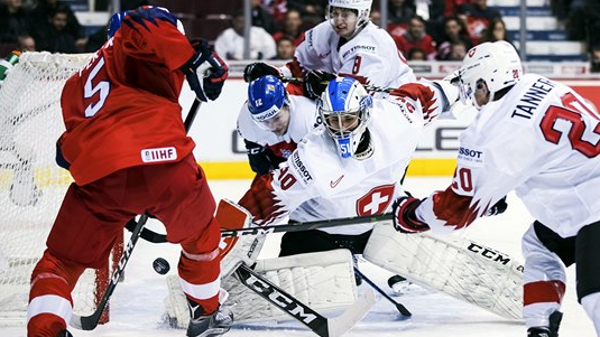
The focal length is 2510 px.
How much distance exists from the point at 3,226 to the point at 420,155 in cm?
692

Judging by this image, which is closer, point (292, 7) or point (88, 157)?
point (88, 157)

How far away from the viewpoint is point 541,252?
6.97m

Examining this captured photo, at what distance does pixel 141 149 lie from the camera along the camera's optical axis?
653 cm

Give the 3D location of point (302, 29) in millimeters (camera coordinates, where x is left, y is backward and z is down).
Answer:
(-14, -15227, -844)

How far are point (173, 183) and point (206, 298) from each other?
645 millimetres

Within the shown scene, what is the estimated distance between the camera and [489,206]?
6.61 meters

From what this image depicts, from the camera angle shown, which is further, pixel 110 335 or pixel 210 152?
pixel 210 152

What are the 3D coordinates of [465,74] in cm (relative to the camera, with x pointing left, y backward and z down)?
(-44, -668, -25)

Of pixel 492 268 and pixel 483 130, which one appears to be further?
pixel 492 268

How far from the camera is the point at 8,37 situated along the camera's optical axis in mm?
14102

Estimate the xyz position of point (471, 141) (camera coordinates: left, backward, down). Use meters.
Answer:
(-0.44, -6.39, -0.07)

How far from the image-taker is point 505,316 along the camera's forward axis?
331 inches

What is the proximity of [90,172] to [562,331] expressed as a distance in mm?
2183

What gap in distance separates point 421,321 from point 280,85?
95 centimetres

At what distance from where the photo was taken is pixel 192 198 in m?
6.77

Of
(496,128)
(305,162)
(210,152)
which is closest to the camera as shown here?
(496,128)

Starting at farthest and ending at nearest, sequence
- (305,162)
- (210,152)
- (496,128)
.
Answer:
(210,152) > (305,162) > (496,128)

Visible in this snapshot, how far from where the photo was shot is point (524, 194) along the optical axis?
663cm

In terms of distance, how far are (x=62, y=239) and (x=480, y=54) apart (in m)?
1.22

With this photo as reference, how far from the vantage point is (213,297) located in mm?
7255

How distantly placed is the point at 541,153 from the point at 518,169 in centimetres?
7

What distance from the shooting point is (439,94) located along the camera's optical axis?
8.89 metres
